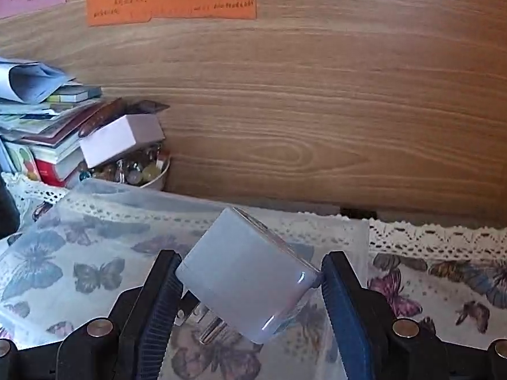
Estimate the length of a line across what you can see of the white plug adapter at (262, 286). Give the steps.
True size ≈ 3.8 cm
Endpoints: (201, 237), (296, 314)
Apparent size = √((296 - 201)² + (314 - 237)²) = 122 px
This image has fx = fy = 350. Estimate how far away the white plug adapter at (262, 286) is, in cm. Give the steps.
Depth = focal length × true size / apparent size = 350 × 3.8 / 122 = 10.9 cm
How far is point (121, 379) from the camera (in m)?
0.064
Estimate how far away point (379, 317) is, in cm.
8.0
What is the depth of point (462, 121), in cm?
32.8
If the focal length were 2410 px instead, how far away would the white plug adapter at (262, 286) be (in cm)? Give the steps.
Depth = focal length × true size / apparent size = 2410 × 3.8 / 122 = 75.1 cm
